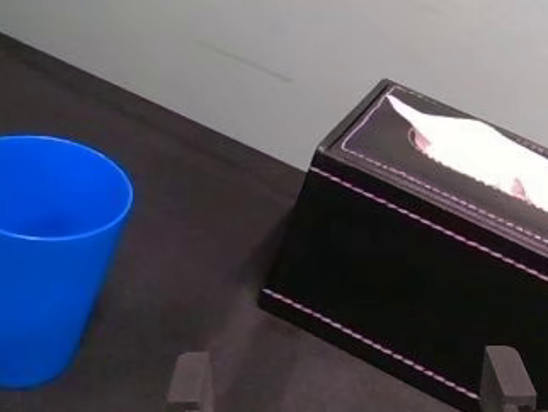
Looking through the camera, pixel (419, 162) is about 12.2 in away.
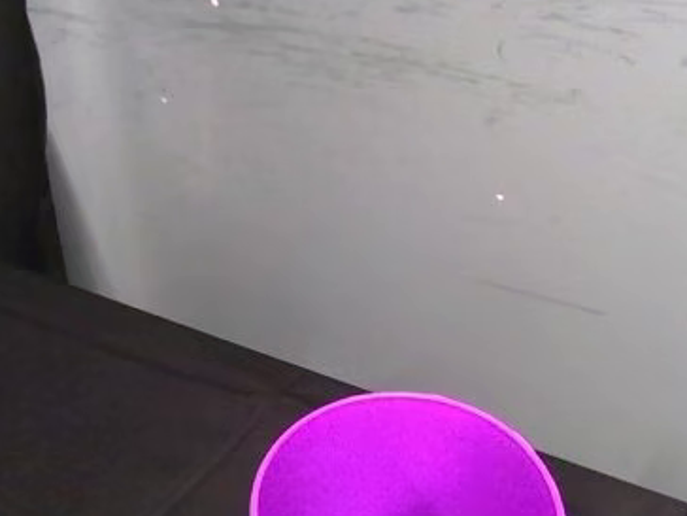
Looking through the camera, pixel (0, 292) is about 23.6 in away.
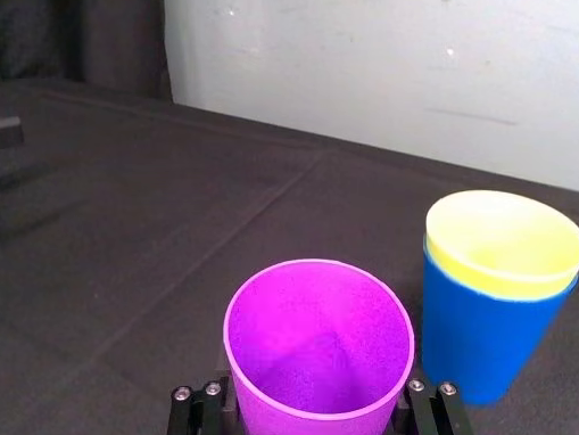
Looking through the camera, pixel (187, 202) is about 15.6 in away.
